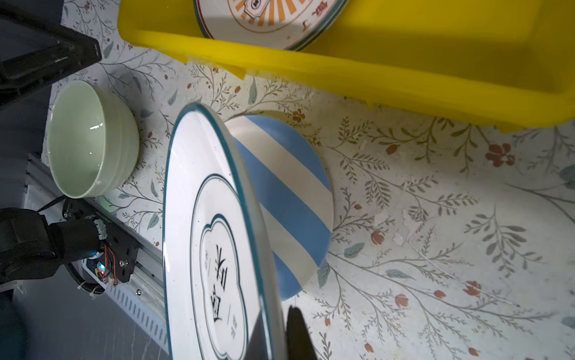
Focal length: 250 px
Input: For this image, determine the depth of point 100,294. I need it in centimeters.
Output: Approximately 43.6 centimeters.
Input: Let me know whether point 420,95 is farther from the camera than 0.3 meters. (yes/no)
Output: no
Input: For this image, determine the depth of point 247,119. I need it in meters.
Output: 0.283 meters from the camera.
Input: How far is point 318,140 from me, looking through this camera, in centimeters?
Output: Estimated at 26.4 centimeters.
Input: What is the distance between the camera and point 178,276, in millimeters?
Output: It's roughly 209 millimeters from the lens.
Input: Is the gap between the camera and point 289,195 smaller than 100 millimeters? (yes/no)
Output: no
